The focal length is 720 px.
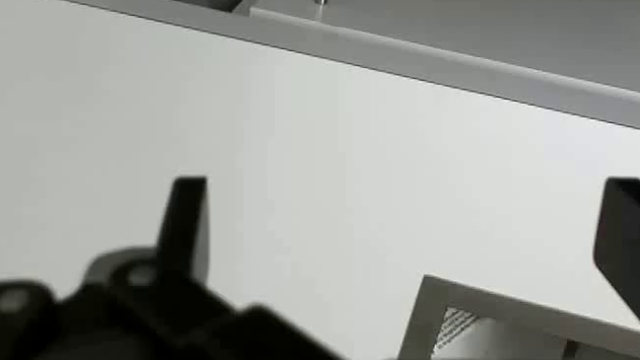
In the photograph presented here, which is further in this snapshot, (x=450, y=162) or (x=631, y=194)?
(x=450, y=162)

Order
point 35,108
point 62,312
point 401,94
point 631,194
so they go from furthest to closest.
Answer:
point 35,108 > point 401,94 > point 631,194 > point 62,312

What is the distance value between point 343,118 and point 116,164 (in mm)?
162

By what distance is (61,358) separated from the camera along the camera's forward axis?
0.109 meters

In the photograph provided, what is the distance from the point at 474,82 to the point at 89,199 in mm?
275

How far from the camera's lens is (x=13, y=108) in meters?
0.483

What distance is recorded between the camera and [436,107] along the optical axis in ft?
1.447

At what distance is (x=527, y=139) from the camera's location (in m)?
0.441

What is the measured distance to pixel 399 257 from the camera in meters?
0.489

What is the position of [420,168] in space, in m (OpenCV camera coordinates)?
(0.062, -0.008, 0.458)

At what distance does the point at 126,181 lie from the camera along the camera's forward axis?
495mm

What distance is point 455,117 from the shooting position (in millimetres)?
442

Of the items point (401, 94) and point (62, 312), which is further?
point (401, 94)

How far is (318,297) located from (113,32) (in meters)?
0.228

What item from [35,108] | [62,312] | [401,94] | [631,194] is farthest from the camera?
[35,108]

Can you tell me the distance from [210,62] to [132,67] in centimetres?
5.3

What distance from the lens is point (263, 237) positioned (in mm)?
499

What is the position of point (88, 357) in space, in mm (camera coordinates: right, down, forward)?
(-36, 27, 112)

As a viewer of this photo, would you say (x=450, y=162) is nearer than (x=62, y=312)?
No

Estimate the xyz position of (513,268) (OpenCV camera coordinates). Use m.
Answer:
(0.123, 0.056, 0.480)

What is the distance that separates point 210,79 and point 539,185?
0.213m

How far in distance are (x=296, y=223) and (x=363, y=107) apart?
9.6cm

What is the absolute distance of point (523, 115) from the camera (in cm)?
43.7
